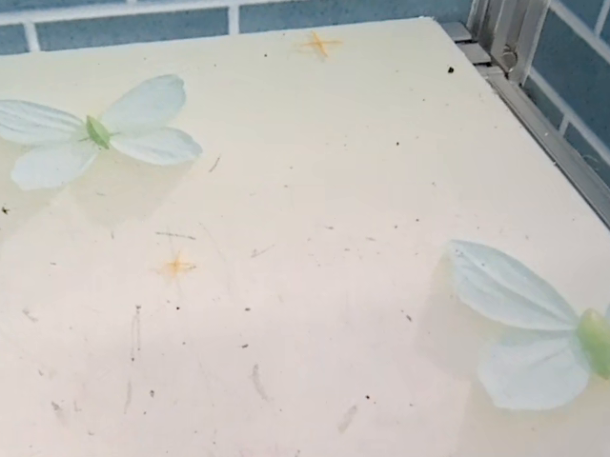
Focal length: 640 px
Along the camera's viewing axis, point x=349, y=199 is 31 cm out.
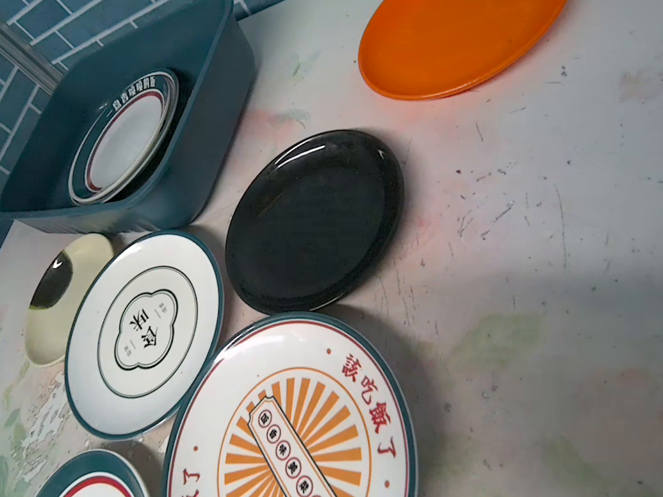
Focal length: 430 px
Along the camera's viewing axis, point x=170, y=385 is 33 cm out.
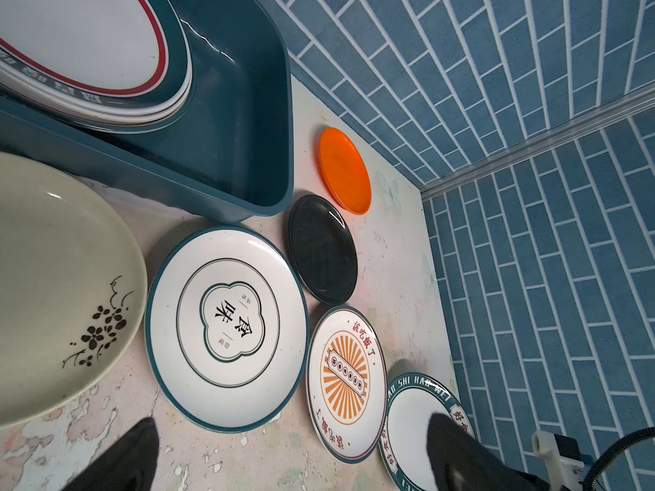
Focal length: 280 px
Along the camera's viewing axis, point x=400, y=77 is 56 cm out.
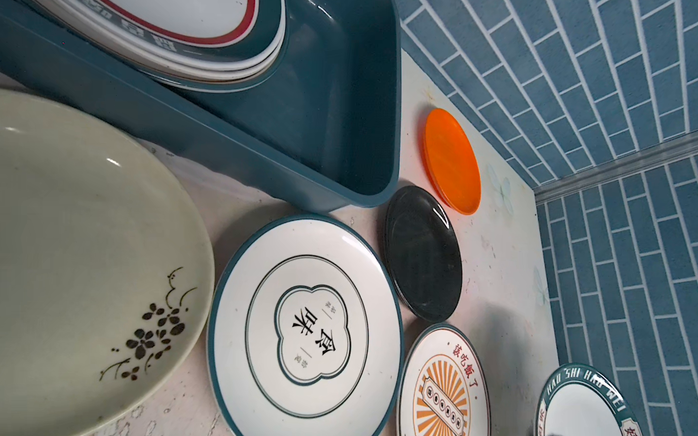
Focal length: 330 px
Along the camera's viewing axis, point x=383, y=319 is 31 cm out.
